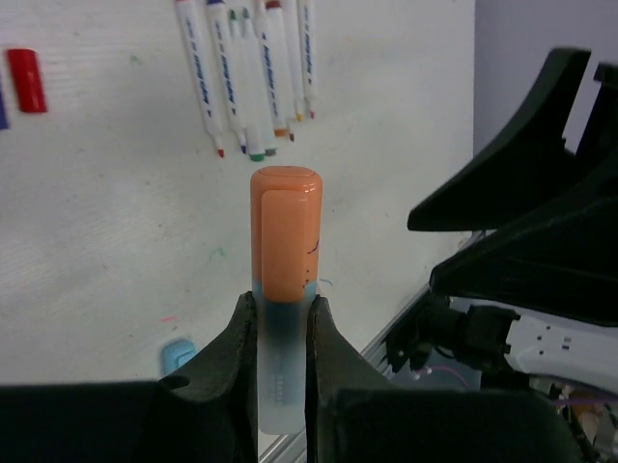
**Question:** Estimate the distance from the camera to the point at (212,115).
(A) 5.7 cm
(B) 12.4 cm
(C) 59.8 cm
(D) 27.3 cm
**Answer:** (D)

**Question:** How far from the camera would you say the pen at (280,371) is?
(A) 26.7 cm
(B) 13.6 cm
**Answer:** (B)

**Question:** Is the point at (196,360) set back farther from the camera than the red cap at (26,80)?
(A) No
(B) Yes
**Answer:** (A)

